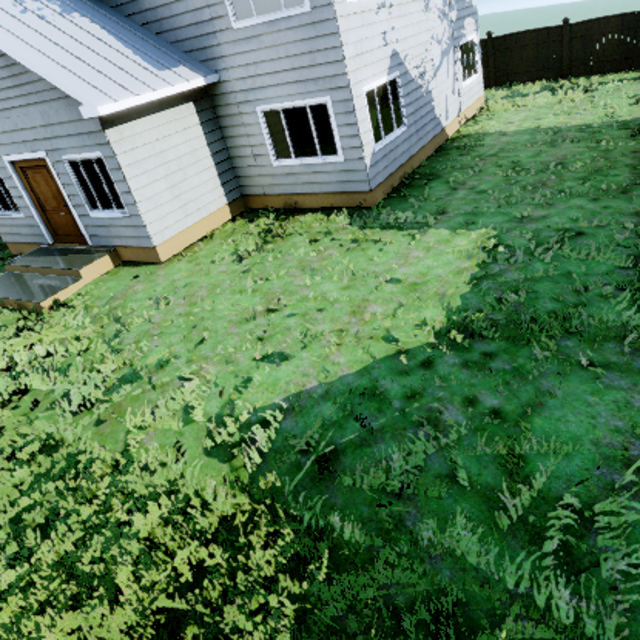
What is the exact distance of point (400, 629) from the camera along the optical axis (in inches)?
158

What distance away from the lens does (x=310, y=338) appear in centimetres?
723

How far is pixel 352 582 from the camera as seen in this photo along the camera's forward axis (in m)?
4.22

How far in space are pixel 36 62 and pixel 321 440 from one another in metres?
8.81

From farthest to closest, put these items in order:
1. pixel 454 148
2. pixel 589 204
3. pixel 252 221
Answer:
pixel 454 148, pixel 252 221, pixel 589 204

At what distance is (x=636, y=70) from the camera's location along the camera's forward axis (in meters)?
17.3

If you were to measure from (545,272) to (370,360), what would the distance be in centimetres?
307

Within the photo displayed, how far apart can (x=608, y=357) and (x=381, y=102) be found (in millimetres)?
8020

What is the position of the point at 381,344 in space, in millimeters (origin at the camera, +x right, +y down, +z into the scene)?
(864, 313, 6662)

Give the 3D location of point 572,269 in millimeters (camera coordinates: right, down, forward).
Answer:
(3803, -768, 7007)

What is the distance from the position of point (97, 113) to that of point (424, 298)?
6.74m

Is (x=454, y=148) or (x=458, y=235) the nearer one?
(x=458, y=235)

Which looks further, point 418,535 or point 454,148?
point 454,148

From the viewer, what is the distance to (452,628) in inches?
148

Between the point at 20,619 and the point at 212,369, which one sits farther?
the point at 212,369

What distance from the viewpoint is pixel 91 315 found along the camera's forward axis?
998 cm

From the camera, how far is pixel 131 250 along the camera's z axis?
1145 centimetres

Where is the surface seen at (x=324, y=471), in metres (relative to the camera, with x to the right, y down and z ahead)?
(0.08, 1.56, 5.34)

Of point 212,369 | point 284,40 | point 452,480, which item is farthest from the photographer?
point 284,40

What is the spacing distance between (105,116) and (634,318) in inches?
381

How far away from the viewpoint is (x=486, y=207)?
9653 mm

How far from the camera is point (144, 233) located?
1082cm

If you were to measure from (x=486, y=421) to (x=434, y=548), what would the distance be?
1370 mm
